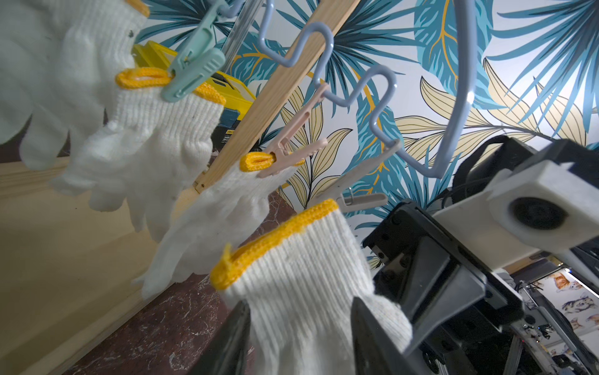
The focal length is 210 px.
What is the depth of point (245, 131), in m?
0.44
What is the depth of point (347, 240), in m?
0.10
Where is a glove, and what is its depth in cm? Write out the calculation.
Location: (298, 274)
Opposite edges: (251, 330), (369, 273)
Size in pixels = √((369 - 251)² + (330 - 273)²) = 131 px
Real size ≈ 6.1 cm
Depth = focal length · real size / size in pixels = 210 · 6.1 / 131 = 9.8 cm
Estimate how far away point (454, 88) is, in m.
0.61
